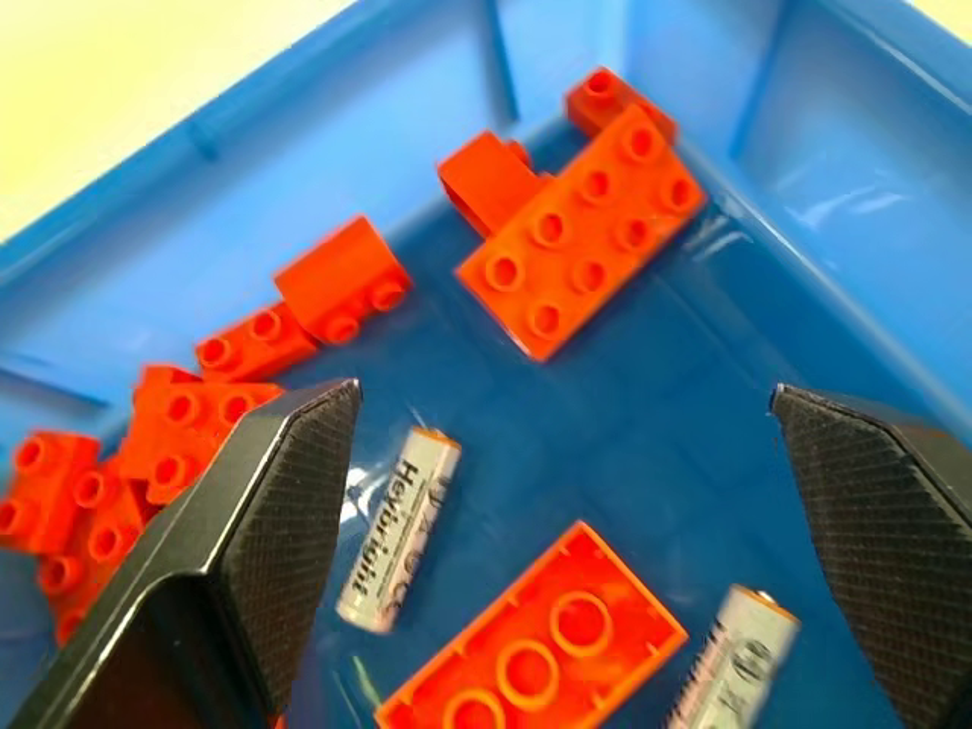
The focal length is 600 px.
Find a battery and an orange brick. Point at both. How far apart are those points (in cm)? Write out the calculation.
Battery: pixel (369, 603), depth ≈ 13.7 cm
Orange brick: pixel (544, 274), depth ≈ 14.8 cm
Difference in the image plane ≈ 8.8 cm
Depth difference = 14.8 - 13.7 = 1.1 cm
Straight-line distance = √(difference in the image plane² + depth difference²) = √(8.8² + 1.1²) = 8.9 cm
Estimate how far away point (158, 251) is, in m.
0.142
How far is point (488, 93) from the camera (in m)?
0.166
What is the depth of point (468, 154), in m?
0.165
